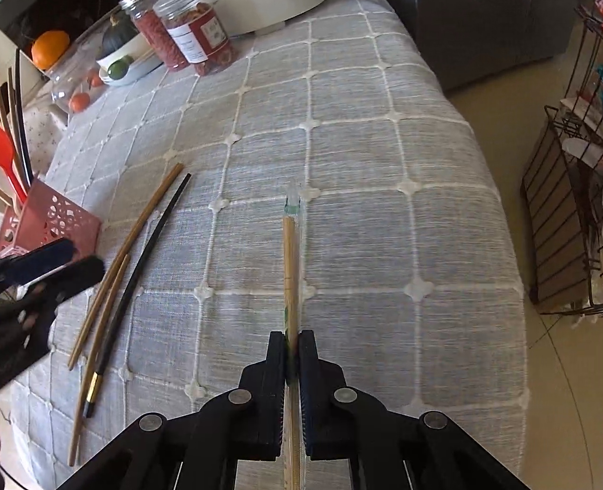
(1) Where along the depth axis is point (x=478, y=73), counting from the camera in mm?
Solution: 515 millimetres
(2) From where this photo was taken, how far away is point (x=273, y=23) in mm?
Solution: 291 millimetres
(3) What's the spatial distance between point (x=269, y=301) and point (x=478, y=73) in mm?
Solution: 725 millimetres
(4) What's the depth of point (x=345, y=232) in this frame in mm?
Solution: 184 millimetres
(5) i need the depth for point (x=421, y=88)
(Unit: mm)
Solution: 211 millimetres
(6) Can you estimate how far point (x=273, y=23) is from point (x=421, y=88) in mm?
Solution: 217 millimetres
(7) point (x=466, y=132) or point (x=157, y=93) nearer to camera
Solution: Point (x=466, y=132)
